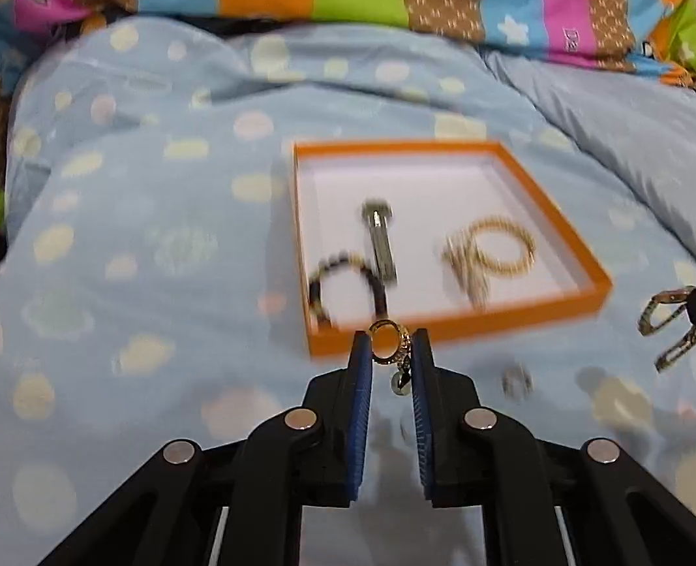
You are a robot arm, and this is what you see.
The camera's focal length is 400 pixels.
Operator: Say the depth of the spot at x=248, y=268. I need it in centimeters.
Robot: Somewhere near 28.0 centimeters.
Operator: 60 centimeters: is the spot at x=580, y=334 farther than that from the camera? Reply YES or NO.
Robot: NO.
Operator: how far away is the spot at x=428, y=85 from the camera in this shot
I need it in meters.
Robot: I'd say 0.473 meters.
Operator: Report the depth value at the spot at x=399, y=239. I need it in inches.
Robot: Depth: 12.0 inches.
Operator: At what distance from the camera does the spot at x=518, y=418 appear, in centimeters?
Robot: I'd say 20.3 centimeters.
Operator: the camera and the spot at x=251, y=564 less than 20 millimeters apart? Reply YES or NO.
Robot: NO.
